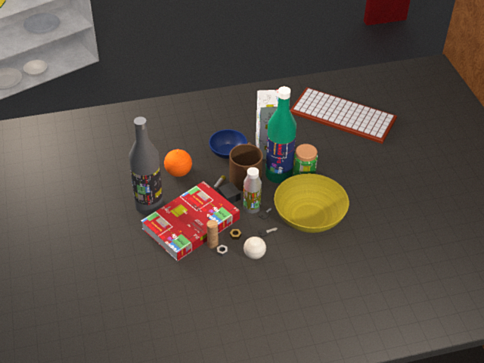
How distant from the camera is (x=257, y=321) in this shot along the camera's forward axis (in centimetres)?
179.4

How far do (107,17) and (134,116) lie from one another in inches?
75.38

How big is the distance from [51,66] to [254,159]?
1.957m

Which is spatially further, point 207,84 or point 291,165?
point 207,84

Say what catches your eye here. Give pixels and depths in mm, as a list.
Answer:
- bowl (225,142): 2222 mm
- keyboard (344,115): 2300 mm

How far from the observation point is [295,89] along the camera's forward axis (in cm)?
241.1

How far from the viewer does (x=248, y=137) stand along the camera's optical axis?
225.0 cm

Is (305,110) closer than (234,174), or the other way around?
(234,174)

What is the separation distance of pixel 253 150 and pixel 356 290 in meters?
0.491

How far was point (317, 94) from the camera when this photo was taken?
2373 millimetres

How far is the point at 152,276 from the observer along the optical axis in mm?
1884

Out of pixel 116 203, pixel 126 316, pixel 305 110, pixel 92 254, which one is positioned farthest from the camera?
pixel 305 110

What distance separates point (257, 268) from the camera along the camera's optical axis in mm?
1905

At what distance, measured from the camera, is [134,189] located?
1975 millimetres

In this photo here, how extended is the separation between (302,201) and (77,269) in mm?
621

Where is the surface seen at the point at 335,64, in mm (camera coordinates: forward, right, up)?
(3784, 467, 584)

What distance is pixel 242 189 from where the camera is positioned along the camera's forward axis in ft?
6.857

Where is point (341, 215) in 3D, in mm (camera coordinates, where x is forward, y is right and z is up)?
(1983, 261, -90)
